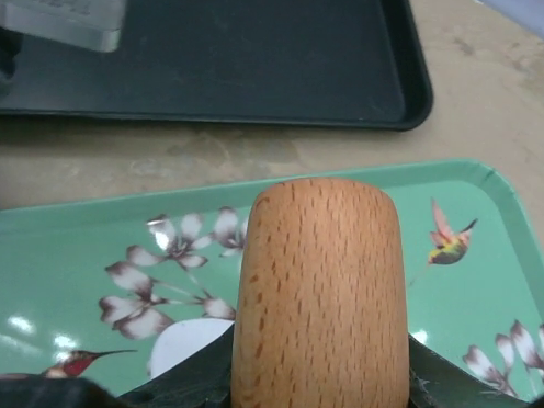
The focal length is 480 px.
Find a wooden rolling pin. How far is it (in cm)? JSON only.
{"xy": [319, 361], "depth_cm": 8.3}
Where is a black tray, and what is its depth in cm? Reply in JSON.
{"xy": [264, 43], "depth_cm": 37.5}
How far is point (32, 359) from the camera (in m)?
0.253
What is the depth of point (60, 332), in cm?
26.1
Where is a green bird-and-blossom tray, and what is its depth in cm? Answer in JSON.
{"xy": [100, 276], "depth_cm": 27.8}
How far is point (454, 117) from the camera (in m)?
0.404
